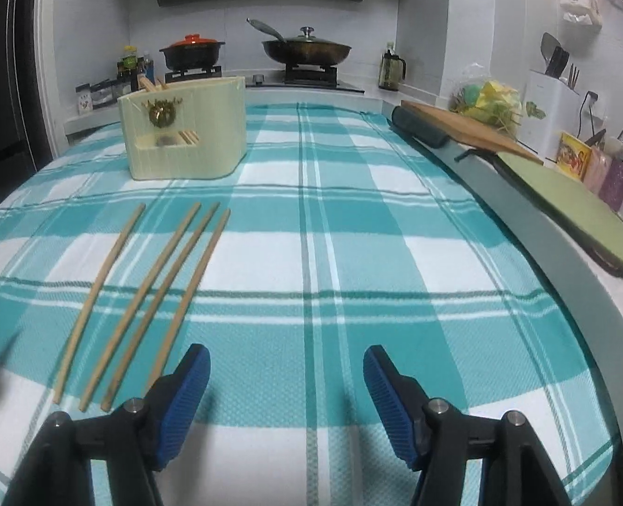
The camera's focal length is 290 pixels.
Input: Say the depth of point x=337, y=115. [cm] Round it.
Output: 69 centimeters
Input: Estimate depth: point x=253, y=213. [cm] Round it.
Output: 28 centimeters
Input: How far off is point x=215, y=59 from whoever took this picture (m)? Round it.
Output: 0.84 meters
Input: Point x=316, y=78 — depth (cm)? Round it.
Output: 87 centimeters
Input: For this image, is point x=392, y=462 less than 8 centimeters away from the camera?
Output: no
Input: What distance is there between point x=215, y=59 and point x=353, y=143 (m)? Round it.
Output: 0.76 meters
